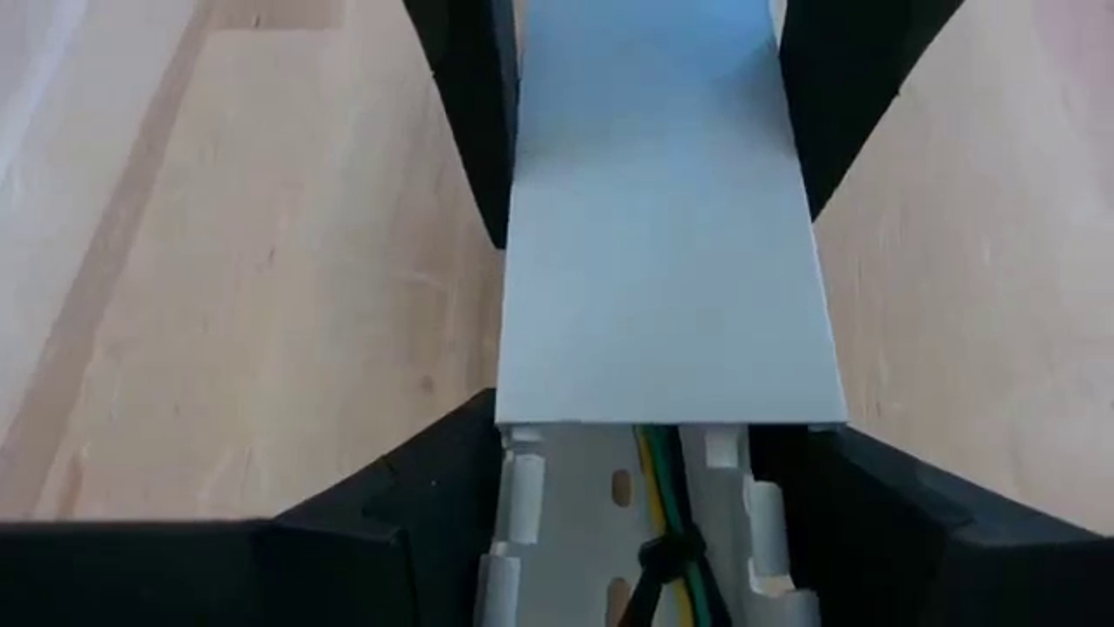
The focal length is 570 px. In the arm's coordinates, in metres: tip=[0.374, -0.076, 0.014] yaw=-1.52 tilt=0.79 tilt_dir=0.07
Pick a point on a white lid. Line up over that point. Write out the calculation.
White lid: at (662, 262)
Going straight down, the gripper lands at: (613, 418)
Gap right in the picture ≈ 0.006 m
Gap up in the picture ≈ 0.015 m
Picture right, in the arm's axes = (cos(yaw), sin(yaw)) = (cos(-1.52), sin(-1.52)) = (0.051, -0.999)
Picture up, in the arm's axes = (-sin(yaw), cos(yaw)) = (0.999, 0.051)
Move = gap right · picture right + gap up · picture up = 0.006 · (0.051, -0.999) + 0.015 · (0.999, 0.051) = (0.015, -0.005) m
Goal = tip + move = (0.374, -0.076) + (0.015, -0.005) = (0.389, -0.081) m
Length of the move = √(0.015² + (-0.005)²) = 0.016 m
Lined up to begin with (within 0.02 m)? 0.016 < 0.02, so yes
